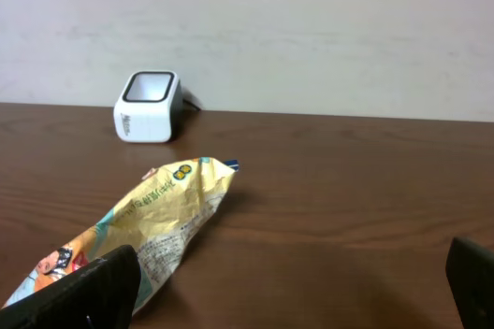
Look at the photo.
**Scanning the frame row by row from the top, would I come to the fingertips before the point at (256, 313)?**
Yes.

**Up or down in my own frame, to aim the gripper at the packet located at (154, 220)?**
It's down in the gripper's frame.

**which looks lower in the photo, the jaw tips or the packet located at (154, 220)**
The jaw tips are lower in the photo.

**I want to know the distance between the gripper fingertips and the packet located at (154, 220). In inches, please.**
7.9 inches from the fingertips.

